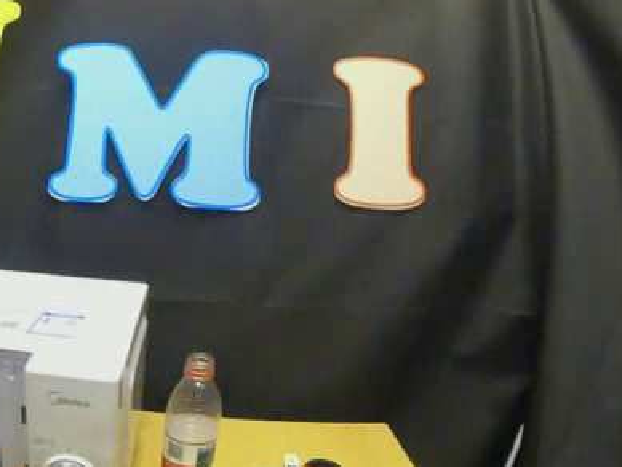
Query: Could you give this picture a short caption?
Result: Big cutout letters on a dark curtain
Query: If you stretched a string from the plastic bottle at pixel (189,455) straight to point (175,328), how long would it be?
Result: 13.5 inches
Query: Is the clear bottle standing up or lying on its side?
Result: The clear bottle is standing upright.
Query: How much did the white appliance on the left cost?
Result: The photo can't tell me that.
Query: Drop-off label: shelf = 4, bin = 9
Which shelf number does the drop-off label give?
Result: Shelf 4
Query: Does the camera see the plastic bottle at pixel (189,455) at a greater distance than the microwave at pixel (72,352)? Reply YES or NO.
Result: YES
